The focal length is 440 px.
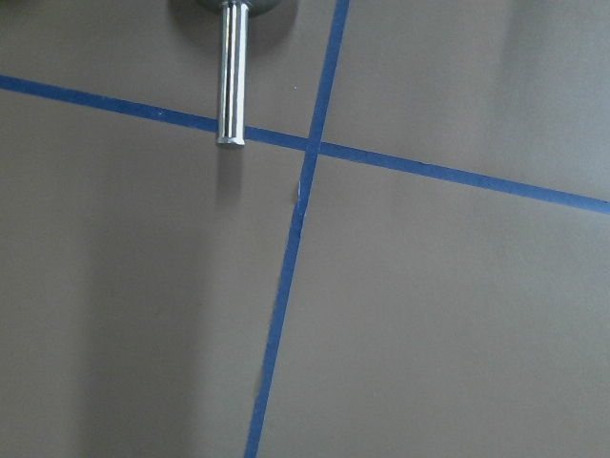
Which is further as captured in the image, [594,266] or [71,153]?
[594,266]

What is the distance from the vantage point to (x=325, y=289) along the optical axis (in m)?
0.349

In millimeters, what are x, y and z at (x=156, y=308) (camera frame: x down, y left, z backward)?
(63, 115, -340)

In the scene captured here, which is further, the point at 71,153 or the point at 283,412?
the point at 283,412

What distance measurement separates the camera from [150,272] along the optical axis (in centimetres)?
33.8

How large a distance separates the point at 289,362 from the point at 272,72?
226mm

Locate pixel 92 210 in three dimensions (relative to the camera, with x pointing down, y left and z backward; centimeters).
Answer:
(-1.3, 16.1, -33.2)

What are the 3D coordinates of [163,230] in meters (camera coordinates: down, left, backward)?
(0.002, 0.109, -0.337)

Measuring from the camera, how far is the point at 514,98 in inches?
13.83

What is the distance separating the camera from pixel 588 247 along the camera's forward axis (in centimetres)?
36.3

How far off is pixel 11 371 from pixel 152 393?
0.106 metres

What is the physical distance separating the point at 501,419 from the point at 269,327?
0.209 meters

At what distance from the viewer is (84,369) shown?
339mm

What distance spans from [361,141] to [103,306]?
23.6 centimetres

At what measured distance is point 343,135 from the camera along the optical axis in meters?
0.343

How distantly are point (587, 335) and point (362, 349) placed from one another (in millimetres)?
191

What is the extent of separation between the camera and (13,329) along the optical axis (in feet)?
1.093

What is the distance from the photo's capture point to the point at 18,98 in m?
0.324

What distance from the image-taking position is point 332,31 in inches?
13.30

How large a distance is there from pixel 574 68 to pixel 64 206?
16.29 inches
